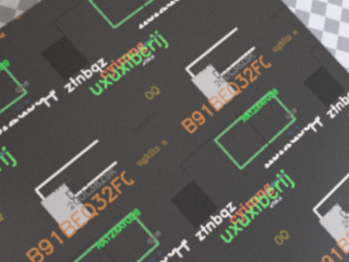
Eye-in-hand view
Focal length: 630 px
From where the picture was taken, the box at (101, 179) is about 211 millimeters away.
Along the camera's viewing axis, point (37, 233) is 203 millimeters out.
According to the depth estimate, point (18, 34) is 220 millimeters from the camera.
